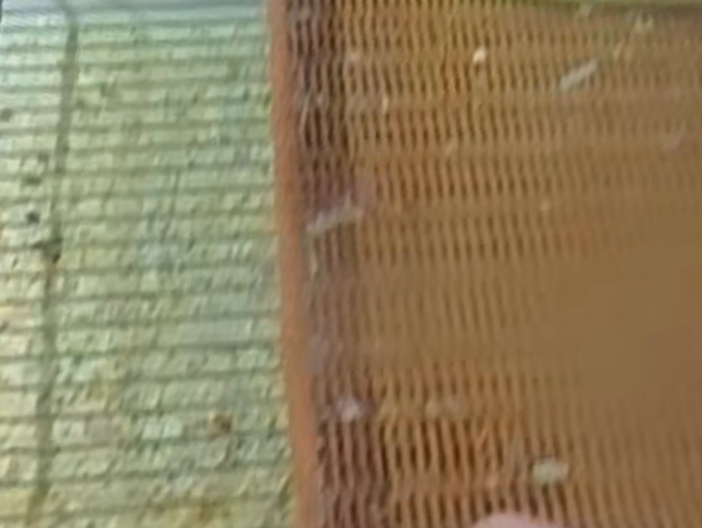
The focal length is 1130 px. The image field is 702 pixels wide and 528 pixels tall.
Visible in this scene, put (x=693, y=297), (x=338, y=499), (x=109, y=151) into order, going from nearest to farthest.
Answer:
1. (x=338, y=499)
2. (x=693, y=297)
3. (x=109, y=151)

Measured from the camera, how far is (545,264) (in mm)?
498

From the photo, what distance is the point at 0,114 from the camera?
1.796ft

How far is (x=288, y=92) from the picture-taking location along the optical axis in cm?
54.5

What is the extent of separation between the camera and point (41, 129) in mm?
547

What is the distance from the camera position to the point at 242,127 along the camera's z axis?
544 mm

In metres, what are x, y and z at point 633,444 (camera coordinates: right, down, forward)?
(0.110, 0.070, 0.441)

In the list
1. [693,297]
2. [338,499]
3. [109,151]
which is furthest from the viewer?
[109,151]

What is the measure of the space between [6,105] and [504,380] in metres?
0.277

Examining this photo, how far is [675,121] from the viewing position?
0.540 m

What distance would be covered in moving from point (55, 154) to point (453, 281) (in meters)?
0.202

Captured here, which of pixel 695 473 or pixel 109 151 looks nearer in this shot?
pixel 695 473

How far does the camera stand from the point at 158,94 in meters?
0.559

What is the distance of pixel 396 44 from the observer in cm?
56.1

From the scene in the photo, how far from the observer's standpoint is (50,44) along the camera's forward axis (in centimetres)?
57.4

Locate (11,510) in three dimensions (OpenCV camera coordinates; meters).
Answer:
(-0.142, 0.103, 0.477)

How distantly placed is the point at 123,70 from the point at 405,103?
144 mm

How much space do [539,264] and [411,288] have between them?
60 millimetres

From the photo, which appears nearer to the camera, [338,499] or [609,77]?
[338,499]

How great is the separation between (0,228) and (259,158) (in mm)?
122

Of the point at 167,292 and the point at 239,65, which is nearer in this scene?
the point at 167,292

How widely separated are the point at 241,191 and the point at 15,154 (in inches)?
4.37

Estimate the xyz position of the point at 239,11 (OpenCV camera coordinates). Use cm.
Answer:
(-5.7, -12.9, 58.2)
